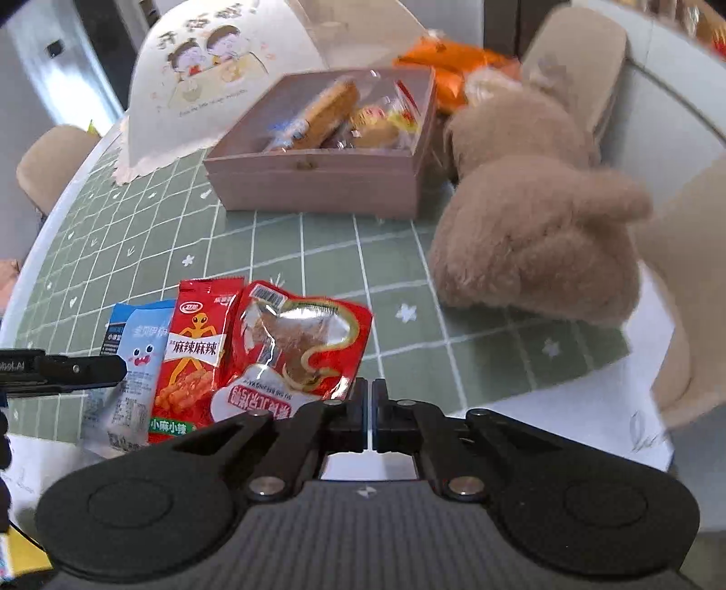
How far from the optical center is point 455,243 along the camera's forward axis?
165mm

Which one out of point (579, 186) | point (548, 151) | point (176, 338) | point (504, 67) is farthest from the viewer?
point (504, 67)

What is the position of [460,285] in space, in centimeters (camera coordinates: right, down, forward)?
(4.7, -1.0, 16.6)

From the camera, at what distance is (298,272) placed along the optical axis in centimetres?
27.2

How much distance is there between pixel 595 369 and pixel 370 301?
0.174m

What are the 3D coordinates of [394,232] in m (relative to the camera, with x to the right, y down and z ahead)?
(0.024, -0.062, 0.280)

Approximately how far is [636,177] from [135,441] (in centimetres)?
131.3

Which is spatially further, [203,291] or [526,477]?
[203,291]

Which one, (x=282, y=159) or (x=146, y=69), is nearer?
(x=282, y=159)

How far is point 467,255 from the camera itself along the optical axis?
0.155 meters

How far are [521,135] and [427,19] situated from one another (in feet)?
6.506

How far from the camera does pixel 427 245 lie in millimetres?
270

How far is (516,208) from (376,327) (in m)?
0.130

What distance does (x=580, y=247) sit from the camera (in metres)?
0.128

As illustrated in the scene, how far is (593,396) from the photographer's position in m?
0.187

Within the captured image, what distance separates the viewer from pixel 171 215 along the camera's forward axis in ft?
1.133

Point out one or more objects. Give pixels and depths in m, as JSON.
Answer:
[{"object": "open pink box", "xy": [318, 182], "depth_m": 0.271}, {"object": "beige plush toy", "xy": [536, 227], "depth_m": 0.134}, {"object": "white illustrated card", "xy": [218, 77], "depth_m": 0.380}]

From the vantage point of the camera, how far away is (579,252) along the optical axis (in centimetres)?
12.8
